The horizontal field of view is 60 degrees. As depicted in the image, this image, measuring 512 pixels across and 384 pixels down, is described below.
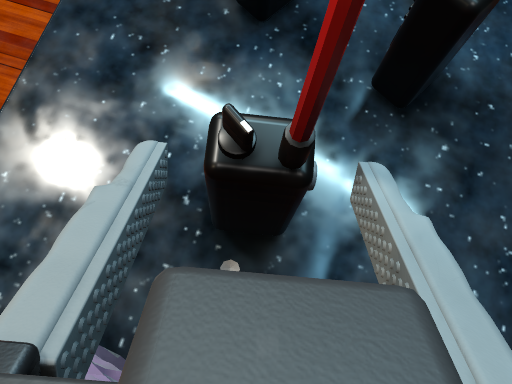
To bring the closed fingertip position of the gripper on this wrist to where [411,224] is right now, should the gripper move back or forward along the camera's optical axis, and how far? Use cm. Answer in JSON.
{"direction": "back", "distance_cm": 4.2}

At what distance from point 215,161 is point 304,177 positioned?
0.130ft

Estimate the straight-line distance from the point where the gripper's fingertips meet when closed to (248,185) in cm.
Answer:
3.3

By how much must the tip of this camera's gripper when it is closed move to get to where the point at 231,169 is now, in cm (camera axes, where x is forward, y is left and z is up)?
(2.5, 1.3, 0.2)

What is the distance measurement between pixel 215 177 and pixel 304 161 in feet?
0.130

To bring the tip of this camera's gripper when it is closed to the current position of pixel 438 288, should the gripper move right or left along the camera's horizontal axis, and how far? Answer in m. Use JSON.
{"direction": "right", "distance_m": 0.040}

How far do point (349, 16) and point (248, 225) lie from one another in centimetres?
18.0

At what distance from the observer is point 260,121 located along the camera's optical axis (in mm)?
201

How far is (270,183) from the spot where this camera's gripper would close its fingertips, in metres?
0.029

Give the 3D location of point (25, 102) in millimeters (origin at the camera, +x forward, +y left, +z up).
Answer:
(319, 166, 64)

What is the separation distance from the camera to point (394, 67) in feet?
0.988

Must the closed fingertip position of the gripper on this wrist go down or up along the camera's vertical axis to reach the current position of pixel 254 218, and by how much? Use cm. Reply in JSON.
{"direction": "down", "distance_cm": 2.3}

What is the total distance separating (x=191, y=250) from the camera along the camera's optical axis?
293mm

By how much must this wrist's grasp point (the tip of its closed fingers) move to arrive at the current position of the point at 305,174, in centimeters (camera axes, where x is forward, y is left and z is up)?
(2.7, -2.0, 0.0)

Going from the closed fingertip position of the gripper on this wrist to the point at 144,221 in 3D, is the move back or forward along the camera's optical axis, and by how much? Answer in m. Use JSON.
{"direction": "back", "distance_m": 0.035}

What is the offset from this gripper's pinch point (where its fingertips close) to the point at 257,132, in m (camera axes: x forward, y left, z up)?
(0.031, 0.001, 0.019)

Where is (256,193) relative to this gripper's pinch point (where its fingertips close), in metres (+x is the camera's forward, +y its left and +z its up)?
(0.042, 0.002, -0.008)

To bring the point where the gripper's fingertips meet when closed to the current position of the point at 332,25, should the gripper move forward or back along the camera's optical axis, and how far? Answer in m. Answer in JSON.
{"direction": "back", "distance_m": 0.059}

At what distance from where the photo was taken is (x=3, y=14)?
1.384m

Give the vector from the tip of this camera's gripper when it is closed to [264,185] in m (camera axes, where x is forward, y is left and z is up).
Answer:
(0.030, -0.002, -0.005)
